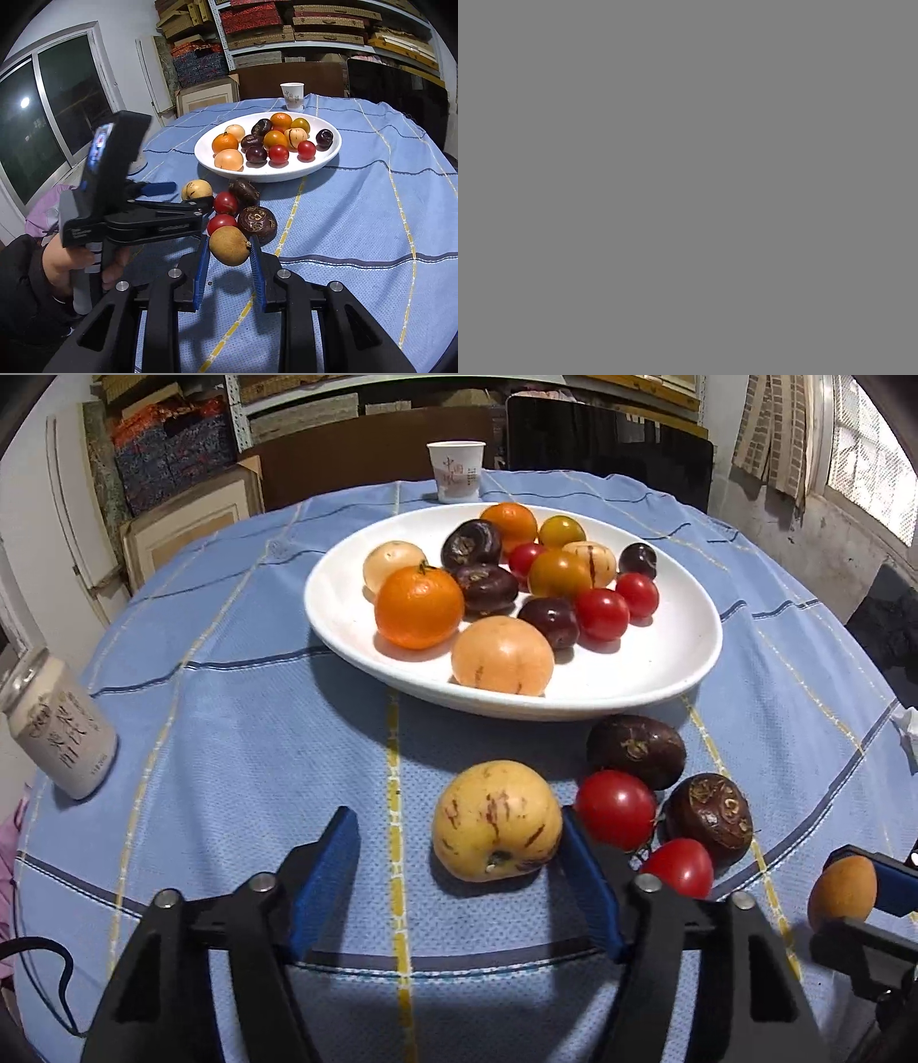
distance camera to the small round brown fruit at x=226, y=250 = 4.4 in
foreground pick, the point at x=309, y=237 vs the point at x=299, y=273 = the point at x=299, y=273
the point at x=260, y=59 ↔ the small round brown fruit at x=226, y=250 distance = 58.2 in
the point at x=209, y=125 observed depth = 19.8 in
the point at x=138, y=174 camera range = 14.9 in
